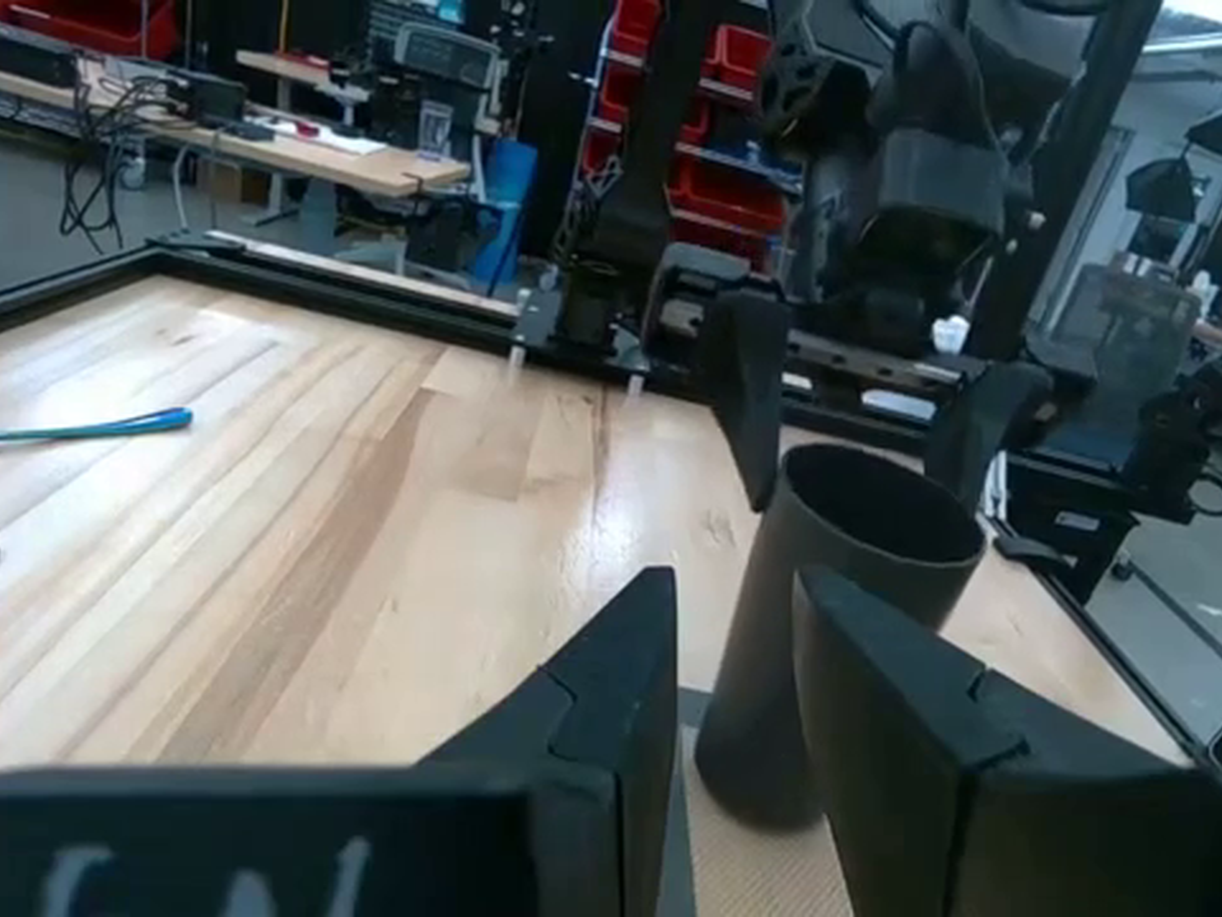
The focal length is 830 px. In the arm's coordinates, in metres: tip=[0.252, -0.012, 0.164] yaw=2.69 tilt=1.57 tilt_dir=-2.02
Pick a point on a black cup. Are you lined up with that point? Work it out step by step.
Black cup: at (889, 526)
Where the gripper would land if lowered straight down: below the picture
Offset right in the picture ~ 0.096 m
Offset up in the picture ~ 0.200 m
Picture right, in the arm's axes = (cos(yaw), sin(yaw)) = (cos(2.69), sin(2.69)) = (-0.900, 0.436)
Picture up, in the arm's axes = (-sin(yaw), cos(yaw)) = (-0.436, -0.900)
Move = offset right * picture right + offset up * picture up = 0.096 * (-0.900, 0.436) + 0.200 * (-0.436, -0.900) = (-0.174, -0.138) m
Target = tip + move = (0.252, -0.012) + (-0.174, -0.138) = (0.078, -0.150) m
Distance to move = sqrt((-0.174)**2 + (-0.138)**2) = 0.222 m
Lined up (within 0.02 m)? 0.222 >= 0.02, so no
